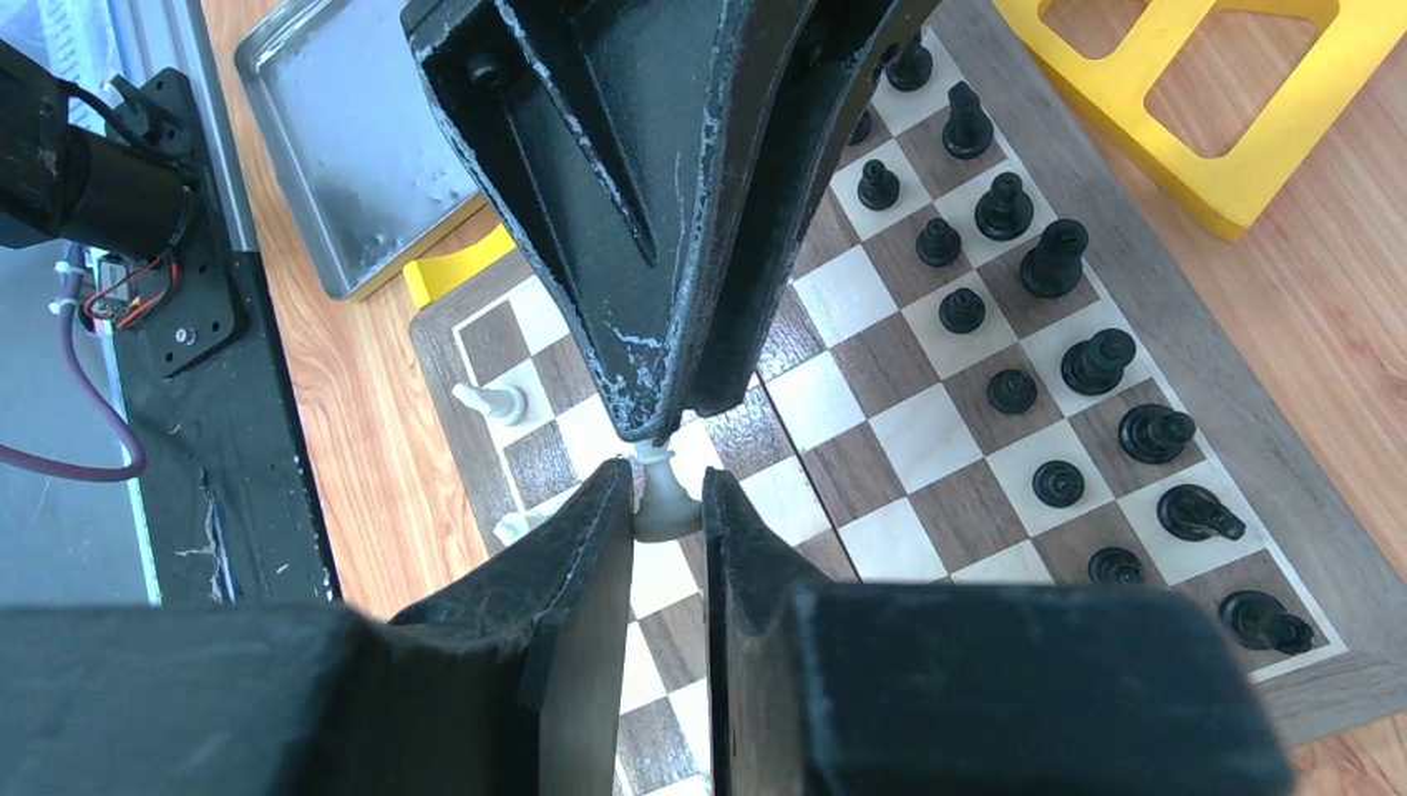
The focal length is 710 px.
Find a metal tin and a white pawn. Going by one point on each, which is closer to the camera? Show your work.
Metal tin: pixel (379, 189), depth ~ 39.1 cm
White pawn: pixel (671, 513), depth ~ 14.0 cm
Comparison: 14.0 < 39.1
Closer: white pawn
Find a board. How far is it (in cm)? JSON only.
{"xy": [881, 465], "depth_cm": 26.0}
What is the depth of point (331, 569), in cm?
37.6
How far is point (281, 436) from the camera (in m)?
0.396
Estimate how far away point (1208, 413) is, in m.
0.228
